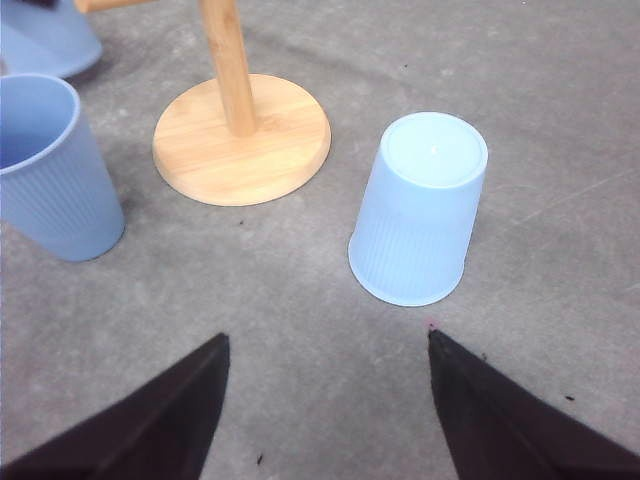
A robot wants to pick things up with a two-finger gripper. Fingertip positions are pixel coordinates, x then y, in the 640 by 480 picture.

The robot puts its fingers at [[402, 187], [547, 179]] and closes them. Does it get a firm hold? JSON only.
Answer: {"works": false, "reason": "finger_hits_object"}

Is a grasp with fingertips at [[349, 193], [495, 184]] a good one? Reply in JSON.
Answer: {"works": true}

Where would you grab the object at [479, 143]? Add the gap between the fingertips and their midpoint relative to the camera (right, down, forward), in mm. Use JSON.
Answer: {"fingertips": [[352, 181], [492, 214]], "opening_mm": 82, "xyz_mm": [53, -24, 263]}

